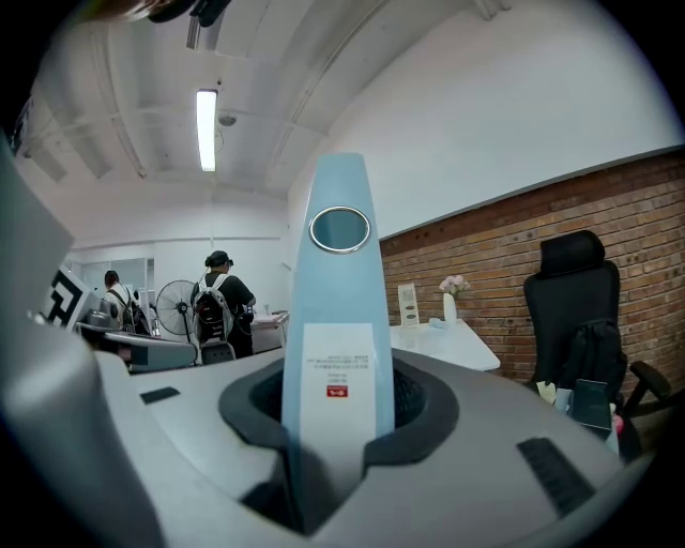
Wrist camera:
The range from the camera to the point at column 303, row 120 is 4.9ft.
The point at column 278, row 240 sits 9.7ft from the camera.
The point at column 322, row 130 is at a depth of 5.5ft.
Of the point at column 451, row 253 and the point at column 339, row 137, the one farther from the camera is the point at column 339, row 137.
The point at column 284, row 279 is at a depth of 9.5ft.
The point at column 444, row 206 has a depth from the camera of 2.8ft.
